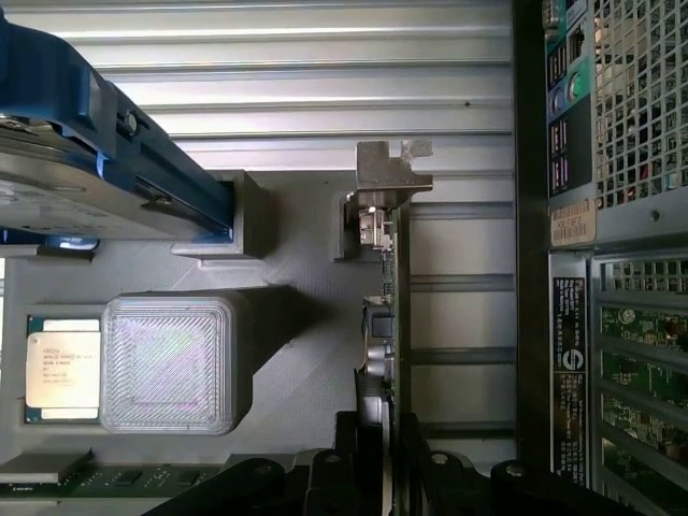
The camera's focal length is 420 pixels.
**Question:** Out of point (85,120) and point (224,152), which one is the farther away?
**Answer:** Point (224,152)

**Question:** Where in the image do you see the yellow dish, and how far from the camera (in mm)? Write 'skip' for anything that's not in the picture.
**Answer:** skip

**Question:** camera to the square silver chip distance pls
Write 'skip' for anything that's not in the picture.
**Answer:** Approx. 209 millimetres

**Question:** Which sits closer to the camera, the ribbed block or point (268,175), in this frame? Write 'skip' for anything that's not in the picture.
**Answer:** The ribbed block

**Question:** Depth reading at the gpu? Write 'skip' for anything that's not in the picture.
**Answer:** Approx. 138 millimetres

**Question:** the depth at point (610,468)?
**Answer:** Approx. 201 millimetres

